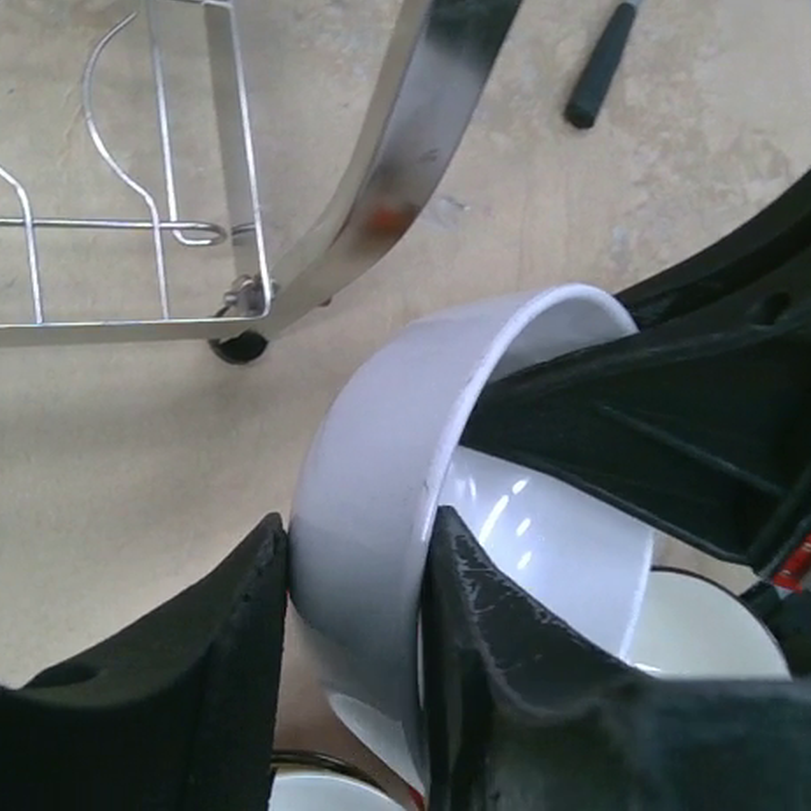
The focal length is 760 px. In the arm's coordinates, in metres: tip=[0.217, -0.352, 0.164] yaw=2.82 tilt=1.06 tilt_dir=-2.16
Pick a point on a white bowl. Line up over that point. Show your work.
White bowl: at (381, 450)
Where the gripper would land: (366, 524)
Gap right in the image: about -0.005 m
Gap up in the image: about 0.013 m
Image right, in the arm's axes = (cos(yaw), sin(yaw)) = (cos(2.82), sin(2.82)) = (-0.949, 0.316)
Image up, in the arm's axes = (-sin(yaw), cos(yaw)) = (-0.316, -0.949)
Move = gap right * image right + gap up * image up = -0.005 * (-0.949, 0.316) + 0.013 * (-0.316, -0.949) = (0.001, -0.014) m
Goal = tip + move = (0.217, -0.352) + (0.001, -0.014) = (0.218, -0.366) m
Distance to move = sqrt(0.001^2 + (-0.014)^2) = 0.014 m
Lined up before the move (within 0.02 m)? 0.014 < 0.02, so yes
